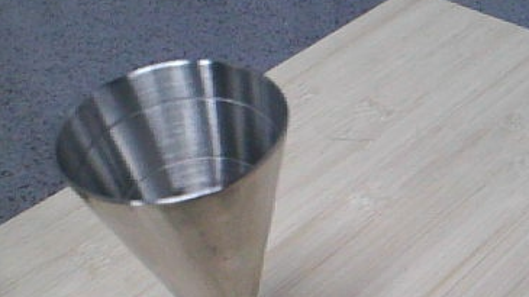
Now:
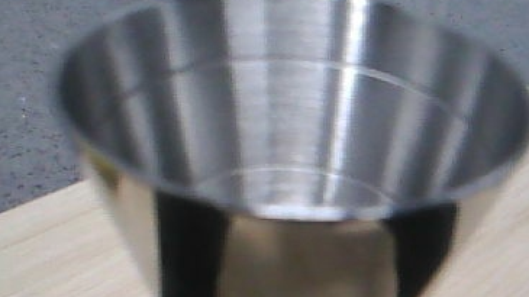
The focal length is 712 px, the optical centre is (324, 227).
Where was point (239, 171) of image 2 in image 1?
[163, 167]
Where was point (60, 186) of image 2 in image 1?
hidden
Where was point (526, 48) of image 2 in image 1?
out of view
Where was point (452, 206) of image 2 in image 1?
moved
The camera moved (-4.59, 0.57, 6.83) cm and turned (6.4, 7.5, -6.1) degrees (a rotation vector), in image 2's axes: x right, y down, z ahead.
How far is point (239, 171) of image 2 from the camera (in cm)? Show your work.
Match in image 1: (163, 167)
Lens distortion: small
Without the rotation = (163, 167) rotated by (-6.4, -7.5, 6.1) degrees = (66, 223)
Shift in x = 66 - 239 = -173 px
Pixels from centre = 66 - 324 = -258 px
Depth = (focal length × move right - pixels from centre × move ahead) / shift = (712 × (-4.59) - (-258) × 6.83) / (-173) = (-3268.08 - (-1762.14)) / (-173) = -1505.94 / (-173) = 8.7 cm
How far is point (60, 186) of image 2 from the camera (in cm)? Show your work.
Match in image 1: hidden, so can't triangulate
Depth by eye ≈ 27.6 cm
